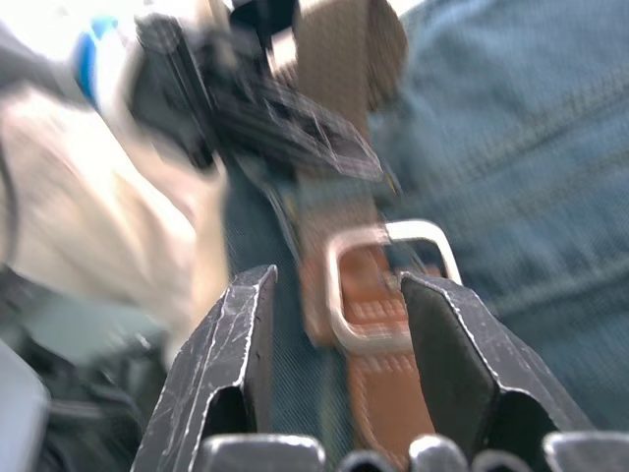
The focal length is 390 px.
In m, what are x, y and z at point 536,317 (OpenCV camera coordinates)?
(0.067, 0.025, 0.116)

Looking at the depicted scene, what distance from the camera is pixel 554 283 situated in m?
0.119

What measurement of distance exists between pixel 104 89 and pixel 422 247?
0.159m

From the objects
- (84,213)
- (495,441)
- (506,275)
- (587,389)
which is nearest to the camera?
(495,441)

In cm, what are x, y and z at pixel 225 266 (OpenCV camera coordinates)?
(-4.2, 1.5, 18.4)

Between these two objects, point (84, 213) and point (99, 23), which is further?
point (84, 213)

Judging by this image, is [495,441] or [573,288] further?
[573,288]

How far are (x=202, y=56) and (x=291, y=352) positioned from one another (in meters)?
0.126

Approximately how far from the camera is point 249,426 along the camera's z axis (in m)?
0.062

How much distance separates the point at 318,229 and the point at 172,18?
10.6 cm

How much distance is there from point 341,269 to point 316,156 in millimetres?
48

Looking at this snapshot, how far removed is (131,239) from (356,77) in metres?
0.427

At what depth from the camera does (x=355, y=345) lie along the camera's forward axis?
0.125 meters

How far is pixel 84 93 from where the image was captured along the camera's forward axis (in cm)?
19.4

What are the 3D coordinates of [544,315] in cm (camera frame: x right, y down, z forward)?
(7.0, 2.4, 11.5)

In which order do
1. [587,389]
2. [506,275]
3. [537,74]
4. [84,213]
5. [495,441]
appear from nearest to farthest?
[495,441] < [587,389] < [506,275] < [537,74] < [84,213]

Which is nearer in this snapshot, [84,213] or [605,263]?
[605,263]

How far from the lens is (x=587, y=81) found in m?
0.161

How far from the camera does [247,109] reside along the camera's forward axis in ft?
0.521

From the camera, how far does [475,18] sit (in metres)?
0.217

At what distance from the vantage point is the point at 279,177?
0.168m

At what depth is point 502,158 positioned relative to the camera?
155mm

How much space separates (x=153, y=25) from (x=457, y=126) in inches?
5.42
